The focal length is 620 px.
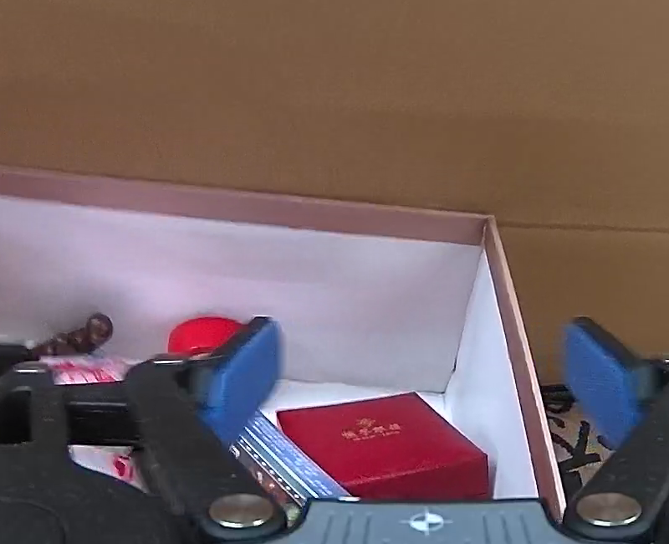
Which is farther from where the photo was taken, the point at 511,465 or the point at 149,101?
the point at 149,101

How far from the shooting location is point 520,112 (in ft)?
0.77

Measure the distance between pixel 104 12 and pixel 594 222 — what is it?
231 millimetres

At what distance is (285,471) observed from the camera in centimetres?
19.9

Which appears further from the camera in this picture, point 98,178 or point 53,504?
point 98,178

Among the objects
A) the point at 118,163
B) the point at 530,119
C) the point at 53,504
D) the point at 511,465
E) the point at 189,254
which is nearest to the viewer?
the point at 53,504

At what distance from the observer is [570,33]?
0.695 feet

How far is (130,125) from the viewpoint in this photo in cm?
24.8

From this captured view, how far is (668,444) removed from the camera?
67 millimetres

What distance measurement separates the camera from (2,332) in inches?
12.73

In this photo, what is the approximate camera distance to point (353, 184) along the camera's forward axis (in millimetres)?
262

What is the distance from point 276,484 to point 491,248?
0.427 feet

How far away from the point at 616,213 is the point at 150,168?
8.33 inches

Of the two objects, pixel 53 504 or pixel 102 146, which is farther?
pixel 102 146

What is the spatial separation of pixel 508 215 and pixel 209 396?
0.20 metres

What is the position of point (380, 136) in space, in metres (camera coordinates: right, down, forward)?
(0.018, -0.054, 0.247)

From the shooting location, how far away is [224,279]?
0.29 metres

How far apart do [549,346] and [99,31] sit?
27.2 cm

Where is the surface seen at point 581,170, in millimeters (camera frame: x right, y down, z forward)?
(106, -43, 253)

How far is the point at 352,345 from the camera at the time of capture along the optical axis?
0.32m

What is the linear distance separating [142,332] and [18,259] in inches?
2.96

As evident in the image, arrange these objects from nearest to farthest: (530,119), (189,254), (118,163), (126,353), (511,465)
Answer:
(511,465), (530,119), (118,163), (189,254), (126,353)

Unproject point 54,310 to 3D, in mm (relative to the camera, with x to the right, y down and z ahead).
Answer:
(-150, 24, 312)
